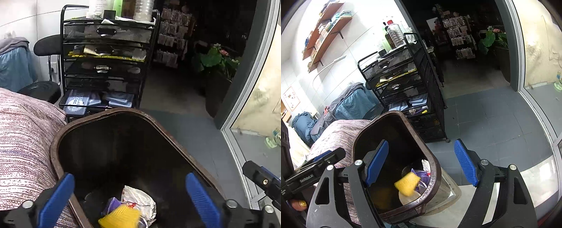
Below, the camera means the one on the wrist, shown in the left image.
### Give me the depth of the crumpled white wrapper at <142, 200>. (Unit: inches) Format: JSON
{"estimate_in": 14.9}

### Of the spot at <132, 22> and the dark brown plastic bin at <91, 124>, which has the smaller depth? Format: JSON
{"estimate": "dark brown plastic bin at <91, 124>"}

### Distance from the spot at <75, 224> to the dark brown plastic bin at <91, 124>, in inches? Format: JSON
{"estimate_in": 7.3}

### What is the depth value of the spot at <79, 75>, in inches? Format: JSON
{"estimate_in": 22.6}

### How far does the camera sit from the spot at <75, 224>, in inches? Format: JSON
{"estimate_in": 5.3}

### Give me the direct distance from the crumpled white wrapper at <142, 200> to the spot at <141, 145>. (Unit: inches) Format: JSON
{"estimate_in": 7.0}

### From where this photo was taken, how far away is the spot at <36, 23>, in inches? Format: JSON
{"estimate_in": 29.8}

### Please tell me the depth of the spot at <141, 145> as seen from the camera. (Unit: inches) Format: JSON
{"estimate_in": 13.5}

